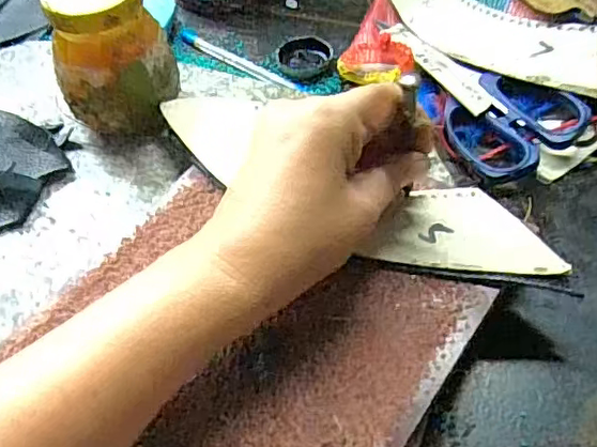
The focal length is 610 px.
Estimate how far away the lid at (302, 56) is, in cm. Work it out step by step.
Opposite edges: (277, 58), (333, 58)
Actual size ≈ 4.3 cm
Size in pixels = 333 - 277 = 56 px
Depth = focal length × actual size / size in pixels = 610 × 4.3 / 56 = 46.8 cm
